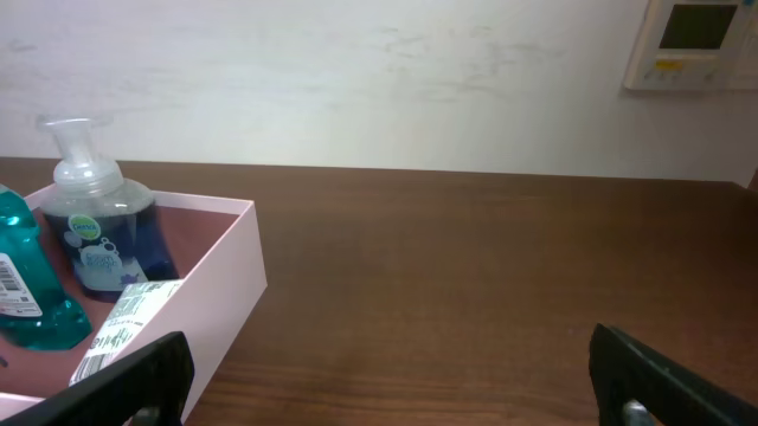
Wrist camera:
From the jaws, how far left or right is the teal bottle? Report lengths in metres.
Left 0.246m.
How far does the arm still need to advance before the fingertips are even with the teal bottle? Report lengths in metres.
Roughly 0.149m.
